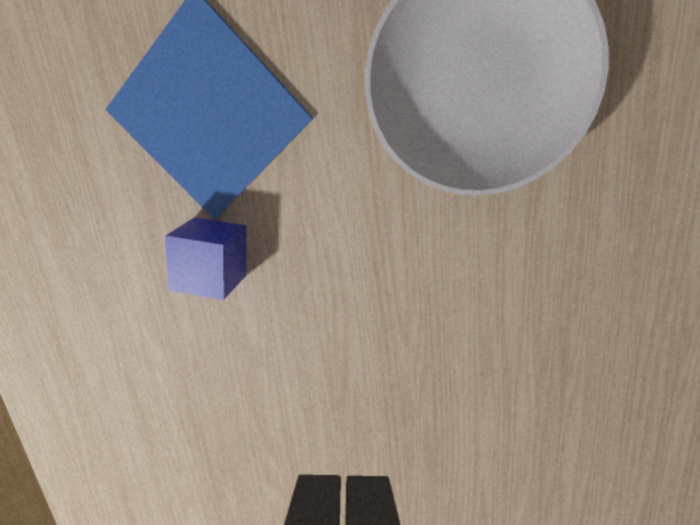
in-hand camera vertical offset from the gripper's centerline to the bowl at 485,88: up: 0.101 m
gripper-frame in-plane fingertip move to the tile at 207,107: left: 0.092 m / up: 0.092 m
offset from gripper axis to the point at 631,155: right: 0.166 m / up: 0.063 m
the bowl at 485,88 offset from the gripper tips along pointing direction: 0.222 m
